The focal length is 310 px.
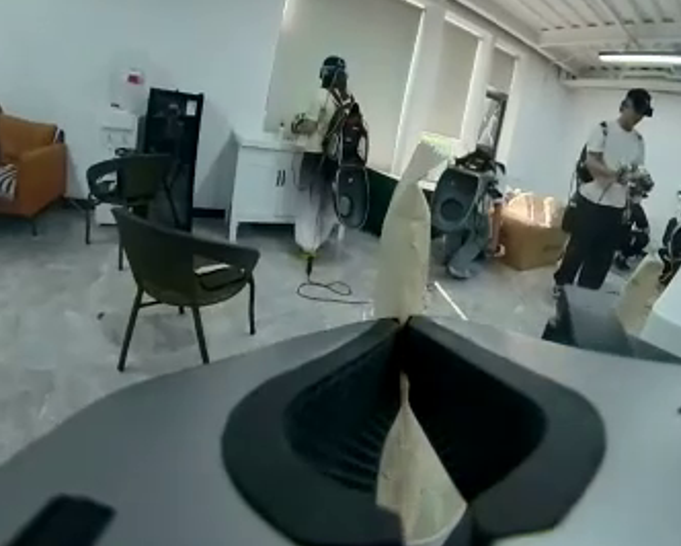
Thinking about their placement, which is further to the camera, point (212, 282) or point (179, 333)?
point (179, 333)

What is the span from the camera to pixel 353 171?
2001mm

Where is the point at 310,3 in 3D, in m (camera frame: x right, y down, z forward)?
(-0.378, -2.393, 2.128)

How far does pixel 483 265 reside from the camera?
105.34 inches

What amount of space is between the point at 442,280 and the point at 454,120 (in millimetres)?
2304

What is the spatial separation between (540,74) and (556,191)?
1996 millimetres

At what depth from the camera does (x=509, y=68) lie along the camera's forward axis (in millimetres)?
3331

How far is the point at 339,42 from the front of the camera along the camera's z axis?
7.935ft

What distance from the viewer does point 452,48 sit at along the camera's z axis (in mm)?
2849

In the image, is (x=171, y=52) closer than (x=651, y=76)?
Yes

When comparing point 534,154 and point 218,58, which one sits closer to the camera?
point 218,58

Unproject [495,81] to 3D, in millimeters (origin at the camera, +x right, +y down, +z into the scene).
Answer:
(2125, -2559, 3332)

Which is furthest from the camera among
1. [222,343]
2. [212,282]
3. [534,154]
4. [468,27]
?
[534,154]

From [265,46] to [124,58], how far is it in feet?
3.776

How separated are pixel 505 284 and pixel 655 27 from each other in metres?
3.275

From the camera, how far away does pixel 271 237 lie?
256.4cm

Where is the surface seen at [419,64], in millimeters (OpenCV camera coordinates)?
(829, -2251, 2779)

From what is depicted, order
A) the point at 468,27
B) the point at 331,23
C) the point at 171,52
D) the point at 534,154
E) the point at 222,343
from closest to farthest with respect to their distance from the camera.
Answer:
the point at 222,343, the point at 171,52, the point at 331,23, the point at 468,27, the point at 534,154

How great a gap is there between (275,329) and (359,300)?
22.37 inches

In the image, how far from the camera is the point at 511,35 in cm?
293.6

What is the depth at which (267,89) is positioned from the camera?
92.46 inches

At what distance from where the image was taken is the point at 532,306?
6.922 feet

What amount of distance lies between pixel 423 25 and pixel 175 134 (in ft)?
9.140
